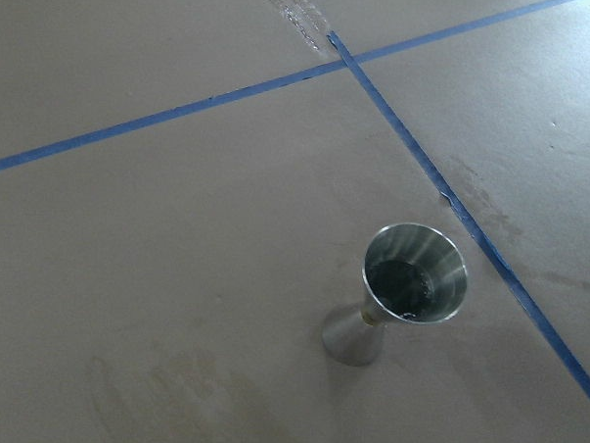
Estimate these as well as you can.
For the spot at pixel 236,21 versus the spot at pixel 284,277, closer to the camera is the spot at pixel 284,277.
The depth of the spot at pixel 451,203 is 36.1 cm.
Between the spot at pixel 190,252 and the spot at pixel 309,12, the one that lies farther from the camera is the spot at pixel 309,12.
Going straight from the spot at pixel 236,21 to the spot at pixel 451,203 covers 26.0 cm.
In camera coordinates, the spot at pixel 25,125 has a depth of 34.9 cm.
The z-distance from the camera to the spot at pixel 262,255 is 32.2 cm.
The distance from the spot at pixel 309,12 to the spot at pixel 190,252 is 27.6 cm.
